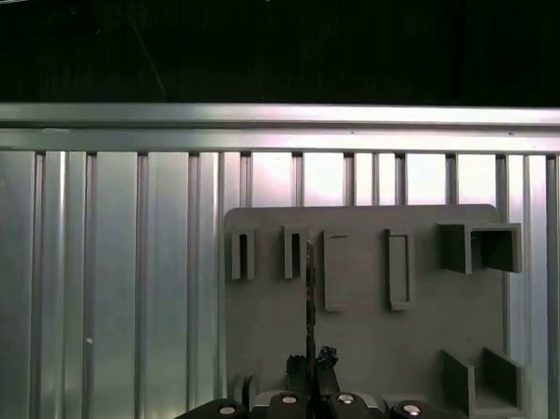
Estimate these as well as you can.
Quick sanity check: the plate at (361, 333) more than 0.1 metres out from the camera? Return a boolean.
true

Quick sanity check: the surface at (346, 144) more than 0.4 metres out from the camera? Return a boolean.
false

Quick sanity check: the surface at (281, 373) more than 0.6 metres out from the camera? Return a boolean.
false

